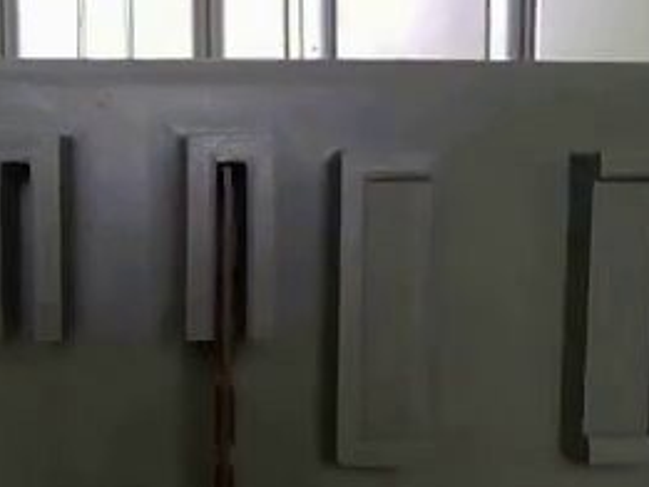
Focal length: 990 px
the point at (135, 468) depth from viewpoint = 7.2 inches
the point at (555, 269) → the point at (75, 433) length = 3.8 inches
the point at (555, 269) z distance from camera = 7.7 inches
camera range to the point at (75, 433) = 7.1 inches
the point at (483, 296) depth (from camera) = 7.7 inches
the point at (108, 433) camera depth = 7.2 inches
